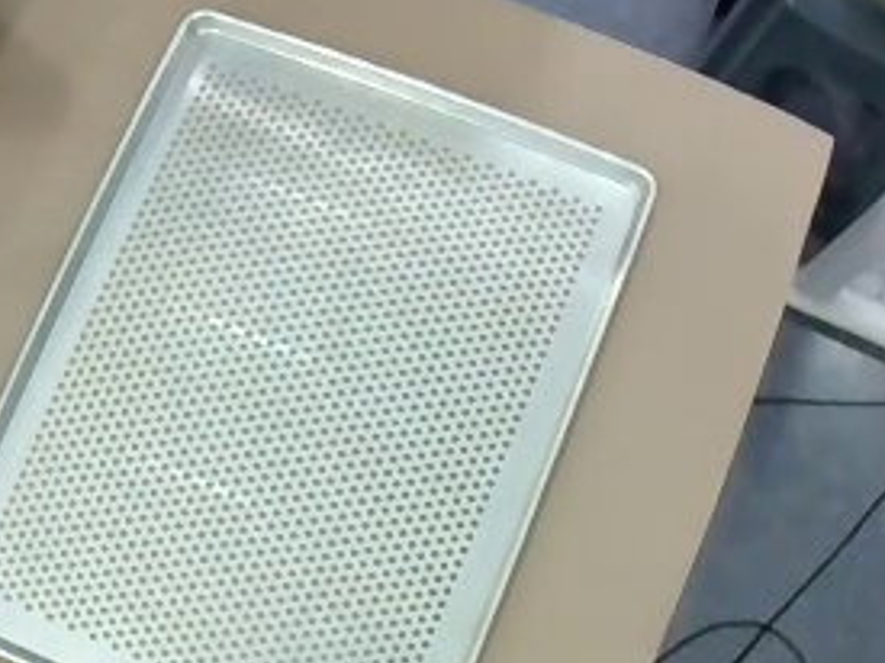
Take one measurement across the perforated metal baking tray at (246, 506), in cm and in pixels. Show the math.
Physical size ≈ 30.6 cm
Edges: (48, 303), (532, 504)
Size in pixels = √((532 - 48)² + (504 - 303)²) = 524 px
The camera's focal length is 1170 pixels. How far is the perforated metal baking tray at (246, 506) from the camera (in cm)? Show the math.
Distance = focal length · physical size / size in pixels = 1170 · 30.6 / 524 = 68.3 cm
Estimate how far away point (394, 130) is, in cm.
68.1
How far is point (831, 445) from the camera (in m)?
1.536
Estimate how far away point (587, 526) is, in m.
0.645
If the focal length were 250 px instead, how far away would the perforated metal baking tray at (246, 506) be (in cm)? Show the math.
Distance = focal length · physical size / size in pixels = 250 · 30.6 / 524 = 14.6 cm
